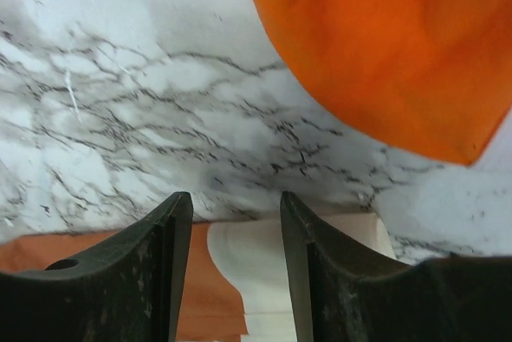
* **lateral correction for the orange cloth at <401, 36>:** Right.
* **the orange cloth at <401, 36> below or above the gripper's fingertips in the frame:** Above.
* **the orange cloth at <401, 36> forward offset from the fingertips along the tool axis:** 0.01m.
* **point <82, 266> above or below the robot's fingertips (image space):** Below.
